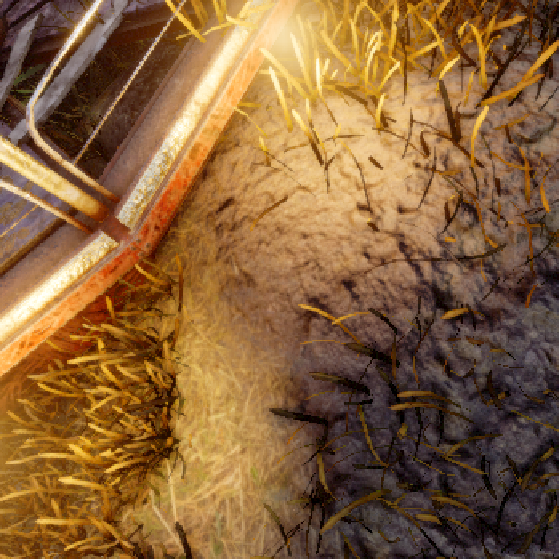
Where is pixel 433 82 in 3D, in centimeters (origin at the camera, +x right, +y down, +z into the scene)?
(94, -119, 295)

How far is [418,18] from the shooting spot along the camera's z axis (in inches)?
127

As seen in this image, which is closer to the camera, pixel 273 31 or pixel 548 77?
pixel 548 77

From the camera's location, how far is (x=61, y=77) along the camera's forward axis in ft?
13.7

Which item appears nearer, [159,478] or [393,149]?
[393,149]

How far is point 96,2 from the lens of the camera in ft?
8.59

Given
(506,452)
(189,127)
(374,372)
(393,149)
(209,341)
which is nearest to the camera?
(506,452)

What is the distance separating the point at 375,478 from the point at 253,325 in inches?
41.8

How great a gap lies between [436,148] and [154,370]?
2.30 metres

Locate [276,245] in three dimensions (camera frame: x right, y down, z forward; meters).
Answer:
(0.00, -0.20, 2.97)

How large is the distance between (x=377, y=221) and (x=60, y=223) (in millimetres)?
2054

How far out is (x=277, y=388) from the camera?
2919 mm

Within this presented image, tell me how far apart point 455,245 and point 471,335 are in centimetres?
45

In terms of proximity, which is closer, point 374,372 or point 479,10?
point 374,372

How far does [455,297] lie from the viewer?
238 cm

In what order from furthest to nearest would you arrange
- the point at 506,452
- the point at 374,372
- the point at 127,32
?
the point at 127,32, the point at 374,372, the point at 506,452

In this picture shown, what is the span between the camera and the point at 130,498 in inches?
133

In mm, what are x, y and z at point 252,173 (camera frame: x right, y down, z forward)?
(-152, -672, 3240)

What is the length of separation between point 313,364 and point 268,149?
1.36m

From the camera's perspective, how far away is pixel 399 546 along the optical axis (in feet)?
8.11

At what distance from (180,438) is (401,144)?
2229 mm

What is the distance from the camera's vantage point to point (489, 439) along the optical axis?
2.31m

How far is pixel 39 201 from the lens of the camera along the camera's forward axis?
2.76 metres
